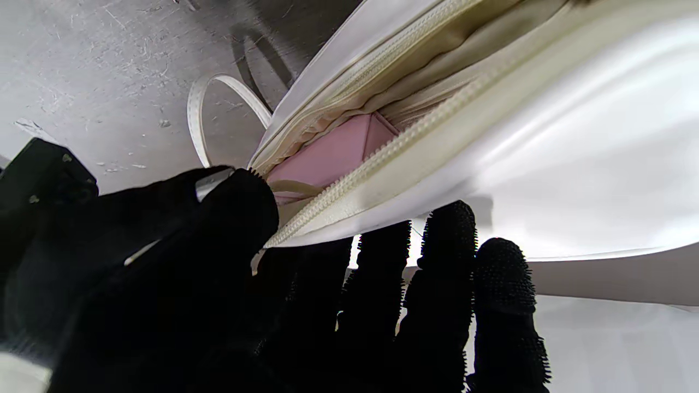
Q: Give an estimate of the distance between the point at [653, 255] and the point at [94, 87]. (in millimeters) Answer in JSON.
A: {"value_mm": 589}
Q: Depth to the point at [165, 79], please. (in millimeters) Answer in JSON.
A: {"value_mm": 263}
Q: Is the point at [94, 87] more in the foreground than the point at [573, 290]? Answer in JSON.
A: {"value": true}
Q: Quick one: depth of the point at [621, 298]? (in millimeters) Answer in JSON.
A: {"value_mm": 378}
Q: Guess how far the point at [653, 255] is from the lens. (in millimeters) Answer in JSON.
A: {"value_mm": 297}
